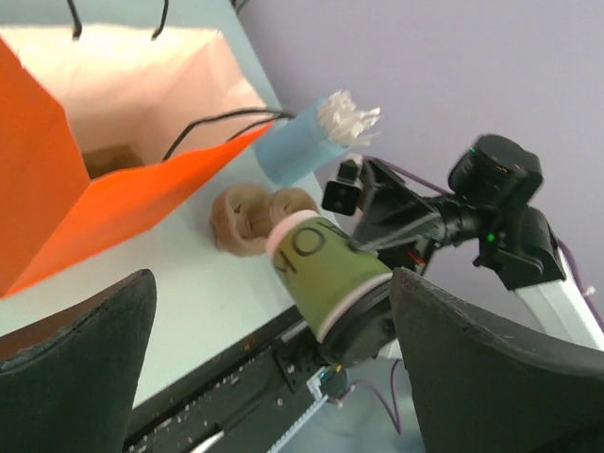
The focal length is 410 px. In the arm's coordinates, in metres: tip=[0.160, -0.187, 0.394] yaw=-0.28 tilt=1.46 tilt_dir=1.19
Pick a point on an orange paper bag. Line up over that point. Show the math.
Orange paper bag: pixel (64, 184)
Where the gripper would land: (16, 396)
Offset right in the image ≈ -0.053 m (as if seen from straight overhead; perspective puts the point's pixel right of the landing spot)
Offset up in the image ≈ 0.100 m
Image right, in the arm's axes = (cos(yaw), sin(yaw)) = (cos(-0.28), sin(-0.28)) = (0.961, -0.276)
Image up, in the arm's axes = (-sin(yaw), cos(yaw)) = (0.276, 0.961)
Move = offset right * image right + offset up * image up = -0.053 * (0.961, -0.276) + 0.100 * (0.276, 0.961) = (-0.023, 0.111) m
New position = tip + move = (0.160, -0.187) + (-0.023, 0.111) = (0.137, -0.076) m
Length of the move = sqrt((-0.023)^2 + 0.111^2) = 0.113 m
Lined up to begin with (within 0.02 m)? 0.113 >= 0.02, so no
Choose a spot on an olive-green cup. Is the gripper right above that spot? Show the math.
Olive-green cup: pixel (328, 273)
Where the gripper would land: (16, 396)
Offset right in the image ≈ 0.124 m
Offset up in the image ≈ 0.066 m
Image right, in the arm's axes = (cos(yaw), sin(yaw)) = (cos(-0.28), sin(-0.28)) = (0.961, -0.276)
Image up, in the arm's axes = (-sin(yaw), cos(yaw)) = (0.276, 0.961)
Move = offset right * image right + offset up * image up = 0.124 * (0.961, -0.276) + 0.066 * (0.276, 0.961) = (0.137, 0.029) m
New position = tip + move = (0.160, -0.187) + (0.137, 0.029) = (0.297, -0.158) m
Length of the move = sqrt(0.137^2 + 0.029^2) = 0.140 m
Lined up (within 0.02 m)? 0.140 >= 0.02, so no
